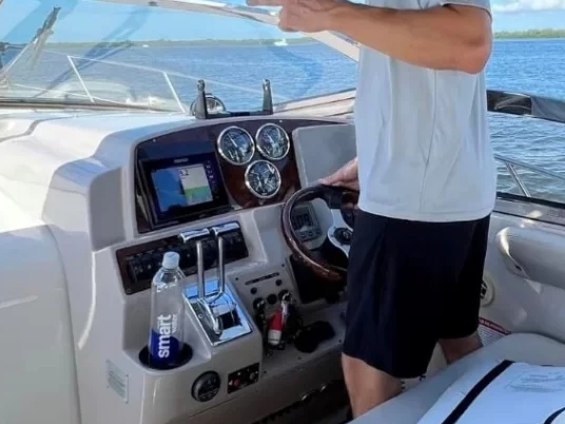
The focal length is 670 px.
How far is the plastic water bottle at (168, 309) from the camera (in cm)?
154.9
